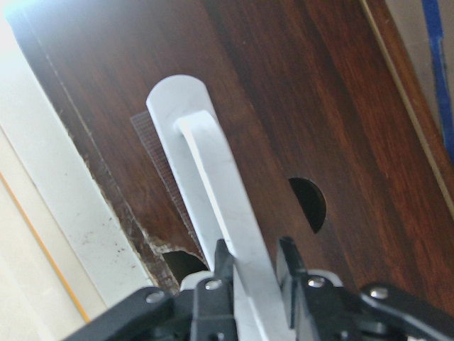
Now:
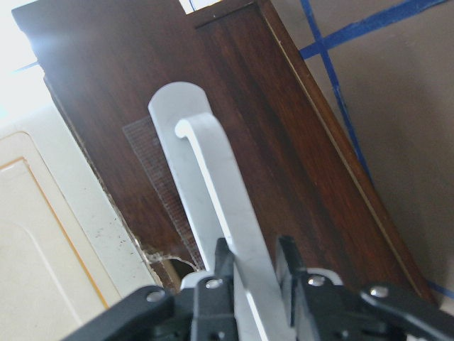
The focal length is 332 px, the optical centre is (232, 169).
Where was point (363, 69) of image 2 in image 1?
out of view
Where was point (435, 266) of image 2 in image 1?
out of view
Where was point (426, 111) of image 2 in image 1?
out of view
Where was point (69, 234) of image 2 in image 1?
[44, 240]
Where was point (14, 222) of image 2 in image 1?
out of view
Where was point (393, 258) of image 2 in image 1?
out of view
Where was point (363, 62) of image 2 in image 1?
out of view
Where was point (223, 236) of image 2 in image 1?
moved
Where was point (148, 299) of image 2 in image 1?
on the gripper
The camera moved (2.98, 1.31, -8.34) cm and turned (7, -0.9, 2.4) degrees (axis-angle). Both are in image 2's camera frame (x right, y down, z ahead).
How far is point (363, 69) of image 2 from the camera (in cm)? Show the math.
In image 1: out of view, so can't triangulate
Estimated depth ≈ 24.9 cm
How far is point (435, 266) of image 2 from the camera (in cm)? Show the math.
In image 1: out of view, so can't triangulate
Estimated depth ≈ 28.7 cm
